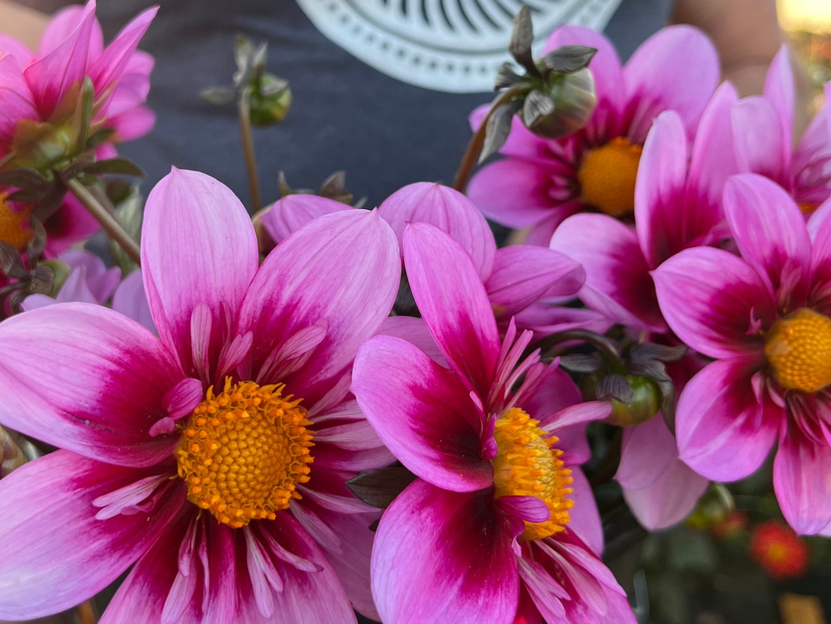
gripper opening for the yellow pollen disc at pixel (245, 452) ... 2.8 centimetres
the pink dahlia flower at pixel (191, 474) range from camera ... 27.9 centimetres
